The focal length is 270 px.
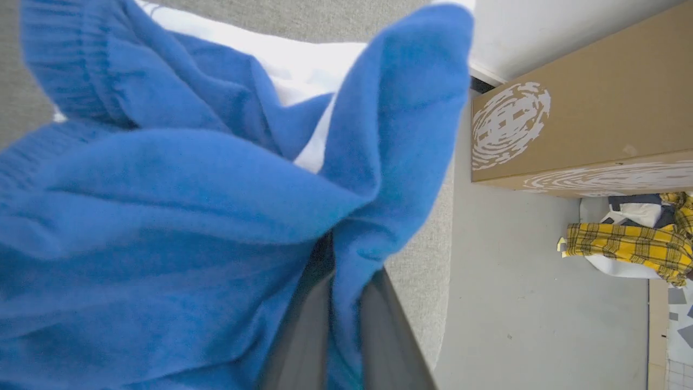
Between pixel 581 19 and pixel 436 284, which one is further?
pixel 581 19

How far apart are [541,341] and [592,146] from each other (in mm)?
641

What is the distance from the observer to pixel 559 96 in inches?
24.00

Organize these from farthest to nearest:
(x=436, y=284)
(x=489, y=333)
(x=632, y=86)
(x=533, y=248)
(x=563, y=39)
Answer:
(x=533, y=248) → (x=489, y=333) → (x=563, y=39) → (x=632, y=86) → (x=436, y=284)

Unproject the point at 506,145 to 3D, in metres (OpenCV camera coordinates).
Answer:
(0.422, -0.122, 0.689)

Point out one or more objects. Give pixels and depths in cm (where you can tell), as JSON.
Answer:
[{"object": "cardboard box", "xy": [568, 108], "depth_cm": 58.0}, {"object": "yellow plaid cloth", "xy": [622, 244]}]

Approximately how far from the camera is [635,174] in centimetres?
61.1

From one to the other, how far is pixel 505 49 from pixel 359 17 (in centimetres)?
63.4

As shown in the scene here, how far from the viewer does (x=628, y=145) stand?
0.477 meters

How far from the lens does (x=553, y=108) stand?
600 millimetres

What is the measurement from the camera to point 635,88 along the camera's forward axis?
1.649 feet

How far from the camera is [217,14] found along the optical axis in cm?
15.1

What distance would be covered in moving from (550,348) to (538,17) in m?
0.966

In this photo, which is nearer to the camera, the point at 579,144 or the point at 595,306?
the point at 579,144

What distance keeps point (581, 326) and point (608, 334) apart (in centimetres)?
16.3

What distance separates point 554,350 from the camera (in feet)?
2.773

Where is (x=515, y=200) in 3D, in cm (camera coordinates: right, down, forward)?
(56.7, 2.5, 87.5)

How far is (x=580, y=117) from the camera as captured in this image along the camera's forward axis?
1.840 feet
